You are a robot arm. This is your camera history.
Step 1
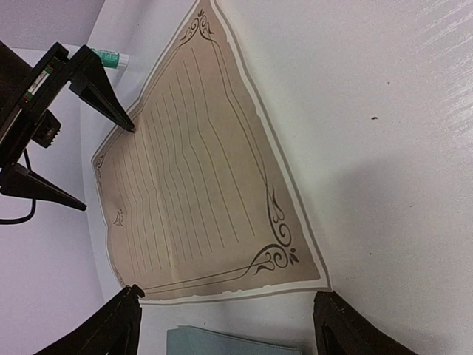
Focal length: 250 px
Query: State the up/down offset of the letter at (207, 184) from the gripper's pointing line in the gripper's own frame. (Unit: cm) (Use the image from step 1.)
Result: 1.7 cm up
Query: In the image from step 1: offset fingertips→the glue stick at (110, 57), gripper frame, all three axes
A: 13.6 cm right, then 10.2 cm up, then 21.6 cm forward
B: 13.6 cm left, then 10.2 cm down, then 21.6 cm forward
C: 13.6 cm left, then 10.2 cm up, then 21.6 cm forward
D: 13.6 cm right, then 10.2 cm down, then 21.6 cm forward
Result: C: 13.6 cm left, then 10.2 cm up, then 21.6 cm forward
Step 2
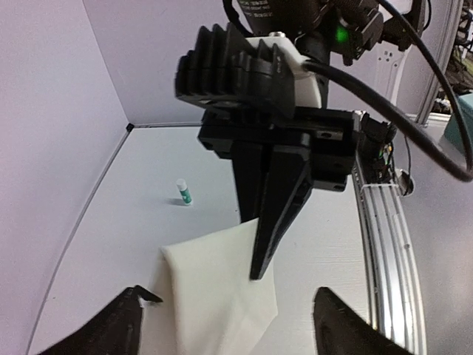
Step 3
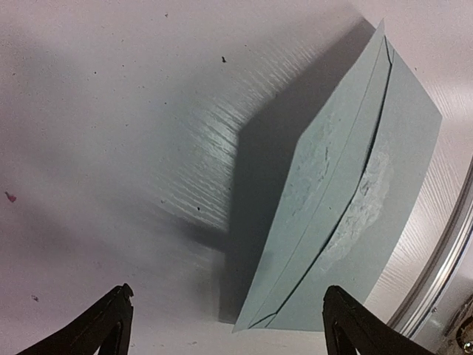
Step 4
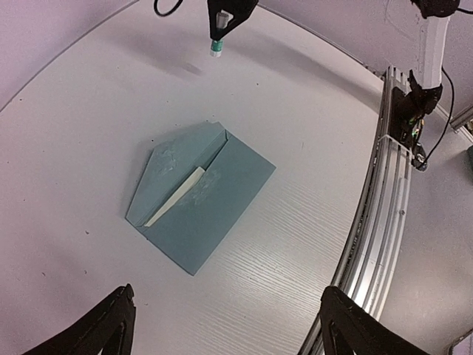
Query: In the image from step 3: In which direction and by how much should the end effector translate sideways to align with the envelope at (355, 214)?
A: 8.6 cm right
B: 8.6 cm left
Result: A: 8.6 cm right
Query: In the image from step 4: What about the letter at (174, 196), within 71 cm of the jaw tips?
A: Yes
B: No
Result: A: Yes
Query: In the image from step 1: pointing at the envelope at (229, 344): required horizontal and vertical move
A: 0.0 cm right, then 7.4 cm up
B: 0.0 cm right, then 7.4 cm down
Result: B: 0.0 cm right, then 7.4 cm down
